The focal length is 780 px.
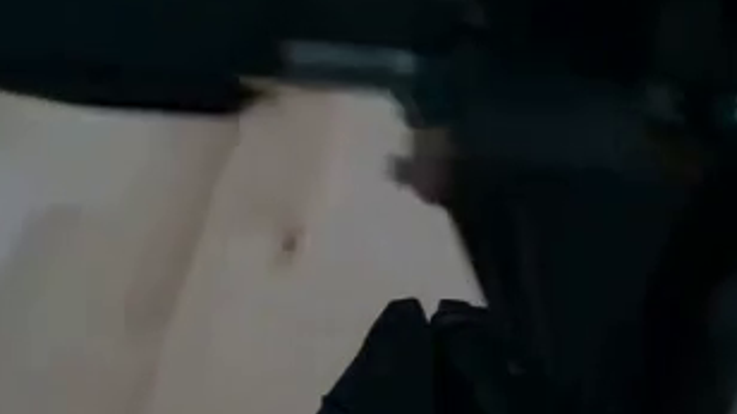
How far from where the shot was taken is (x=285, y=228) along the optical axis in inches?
11.61

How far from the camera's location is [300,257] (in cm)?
28.7

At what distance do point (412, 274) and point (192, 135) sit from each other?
0.123m

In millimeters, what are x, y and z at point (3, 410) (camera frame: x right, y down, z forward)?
(-131, 73, 278)

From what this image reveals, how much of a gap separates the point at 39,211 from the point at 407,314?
0.272 metres

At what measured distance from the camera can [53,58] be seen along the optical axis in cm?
7.9

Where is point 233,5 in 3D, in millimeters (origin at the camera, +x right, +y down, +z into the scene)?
(-15, -22, 86)

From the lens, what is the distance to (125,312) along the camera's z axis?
29.0 centimetres

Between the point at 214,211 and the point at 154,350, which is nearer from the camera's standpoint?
the point at 154,350

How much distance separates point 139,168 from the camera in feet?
1.082

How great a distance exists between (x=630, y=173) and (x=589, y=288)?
0.63 inches

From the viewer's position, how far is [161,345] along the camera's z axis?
0.914 ft

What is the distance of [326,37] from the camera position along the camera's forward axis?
99 mm

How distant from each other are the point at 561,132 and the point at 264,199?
22.0 cm

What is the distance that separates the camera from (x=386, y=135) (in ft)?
1.015

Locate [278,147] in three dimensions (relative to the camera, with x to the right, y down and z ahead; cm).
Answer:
(-3.7, -2.5, 31.9)

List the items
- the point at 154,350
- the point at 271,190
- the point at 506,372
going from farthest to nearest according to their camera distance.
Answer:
the point at 271,190, the point at 154,350, the point at 506,372

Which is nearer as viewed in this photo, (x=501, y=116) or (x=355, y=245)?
(x=501, y=116)

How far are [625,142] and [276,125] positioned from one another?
9.50 inches

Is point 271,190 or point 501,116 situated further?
point 271,190

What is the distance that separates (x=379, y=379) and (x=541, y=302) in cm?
3.2

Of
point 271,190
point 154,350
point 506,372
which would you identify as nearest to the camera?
point 506,372

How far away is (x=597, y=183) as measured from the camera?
96mm
